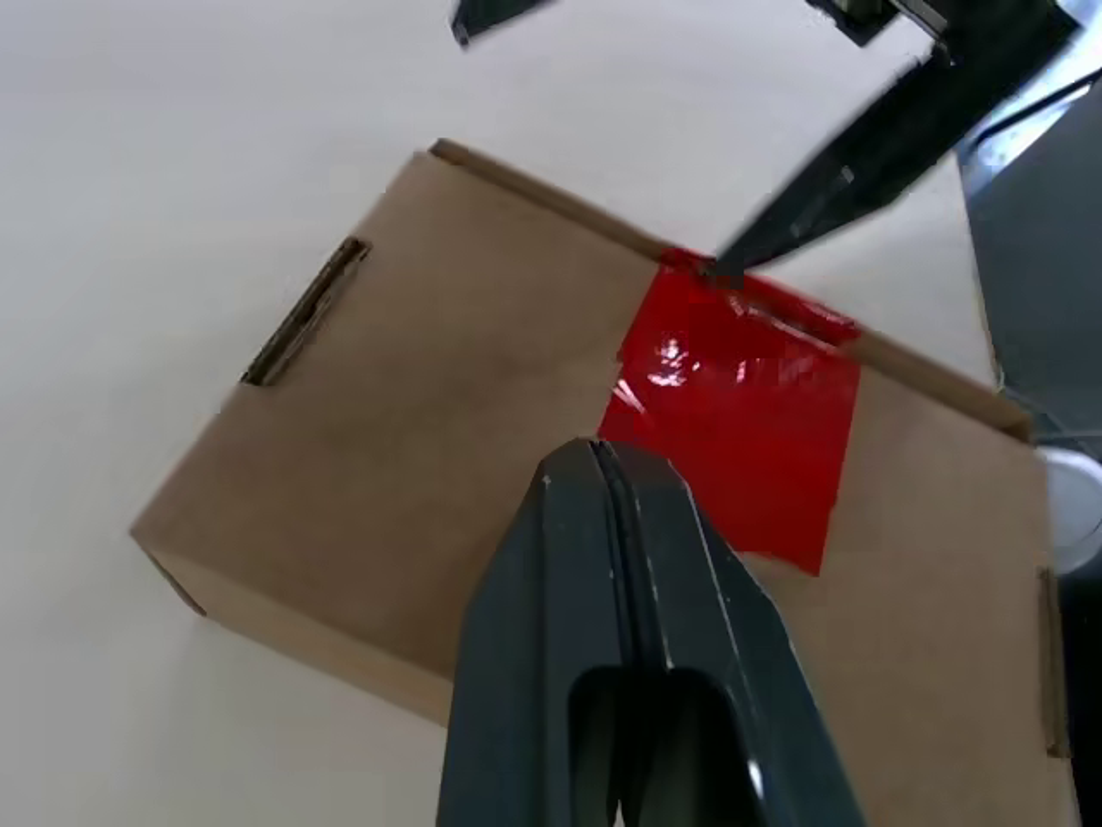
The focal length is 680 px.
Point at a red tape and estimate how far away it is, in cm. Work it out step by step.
Position in the image: (742, 405)
Opposite edges: (622, 365), (846, 452)
Size in the image = sqrt((846 - 622)^2 + (452 - 365)^2) = 240 px
Real size: about 4.6 cm
Depth = focal length * real size / size in the image = 680 * 4.6 / 240 = 13.0 cm
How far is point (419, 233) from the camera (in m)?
0.132
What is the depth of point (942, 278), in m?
0.241
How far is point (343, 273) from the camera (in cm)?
12.4
